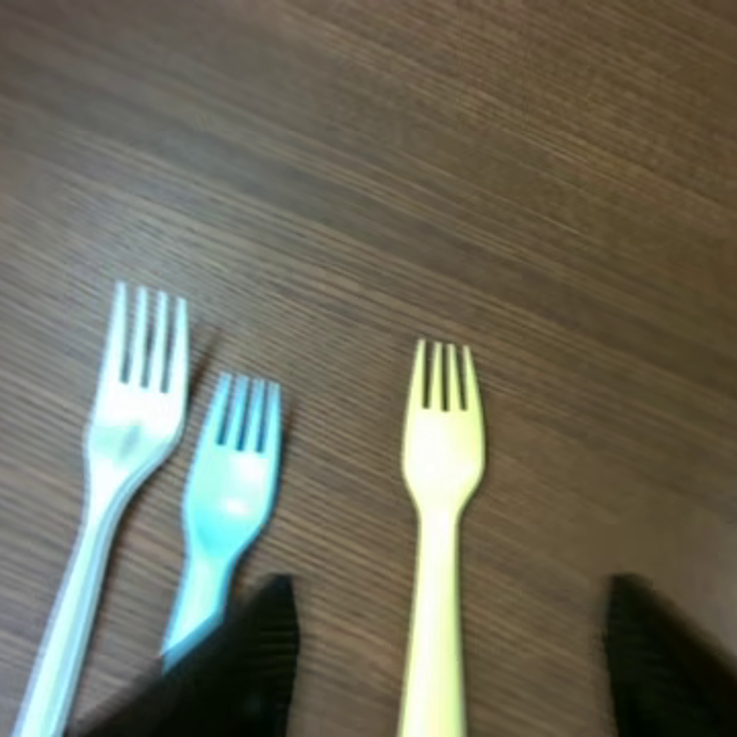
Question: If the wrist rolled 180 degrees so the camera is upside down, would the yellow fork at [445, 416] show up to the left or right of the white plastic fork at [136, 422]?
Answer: left

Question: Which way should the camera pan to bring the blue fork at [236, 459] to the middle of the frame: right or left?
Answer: left

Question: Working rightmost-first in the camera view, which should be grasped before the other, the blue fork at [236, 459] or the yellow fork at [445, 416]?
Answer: the yellow fork

